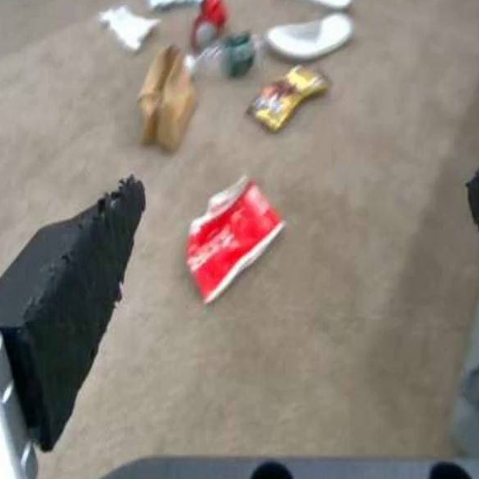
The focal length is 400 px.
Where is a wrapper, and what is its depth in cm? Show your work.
Pixel: (232, 237)
Edges: (190, 272), (265, 197)
Span in the image = sqrt((265 - 190)^2 + (272 - 197)^2) = 106 px
Physical span ≈ 15.8 cm
Depth = focal length * physical span / span in the image = 400 * 15.8 / 106 = 59.6 cm
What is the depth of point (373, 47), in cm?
105.6
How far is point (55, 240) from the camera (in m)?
0.089
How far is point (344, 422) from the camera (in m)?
0.502
